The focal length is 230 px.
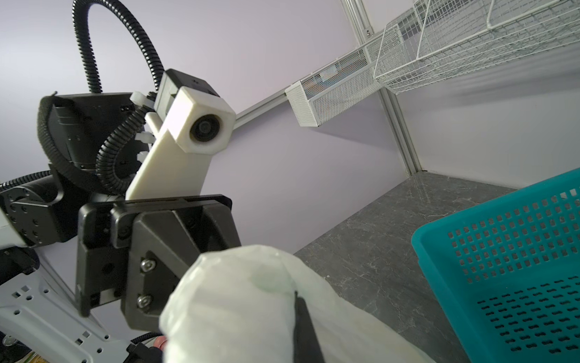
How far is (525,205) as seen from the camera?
31.6 cm

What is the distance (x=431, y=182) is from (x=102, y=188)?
0.71m

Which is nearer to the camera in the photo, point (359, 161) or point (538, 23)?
point (538, 23)

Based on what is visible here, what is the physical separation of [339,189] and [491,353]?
0.54m

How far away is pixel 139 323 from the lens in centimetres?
12.9

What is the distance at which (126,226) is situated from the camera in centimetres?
13.3

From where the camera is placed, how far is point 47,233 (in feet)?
0.72

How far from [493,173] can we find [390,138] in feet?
0.92

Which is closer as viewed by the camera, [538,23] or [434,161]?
[538,23]

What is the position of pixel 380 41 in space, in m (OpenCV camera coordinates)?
(0.239, -0.348, 0.618)

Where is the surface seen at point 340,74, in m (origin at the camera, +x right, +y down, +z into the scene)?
(0.143, -0.286, 0.664)

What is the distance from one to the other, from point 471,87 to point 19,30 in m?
0.96

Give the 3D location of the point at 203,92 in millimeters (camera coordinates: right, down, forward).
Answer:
(-54, -52, 144)

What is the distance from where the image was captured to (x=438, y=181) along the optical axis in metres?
0.63

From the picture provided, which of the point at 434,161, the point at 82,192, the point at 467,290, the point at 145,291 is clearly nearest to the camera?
the point at 145,291

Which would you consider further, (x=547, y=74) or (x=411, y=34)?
(x=411, y=34)

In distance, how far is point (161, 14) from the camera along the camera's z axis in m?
0.55

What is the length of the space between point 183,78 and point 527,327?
0.44 meters

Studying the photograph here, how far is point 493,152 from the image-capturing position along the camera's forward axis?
0.51 m

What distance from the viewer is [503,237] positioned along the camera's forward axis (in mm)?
328

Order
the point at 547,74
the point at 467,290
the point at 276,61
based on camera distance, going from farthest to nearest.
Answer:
1. the point at 276,61
2. the point at 547,74
3. the point at 467,290

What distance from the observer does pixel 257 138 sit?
25.77 inches

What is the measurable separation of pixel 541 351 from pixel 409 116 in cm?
57.0
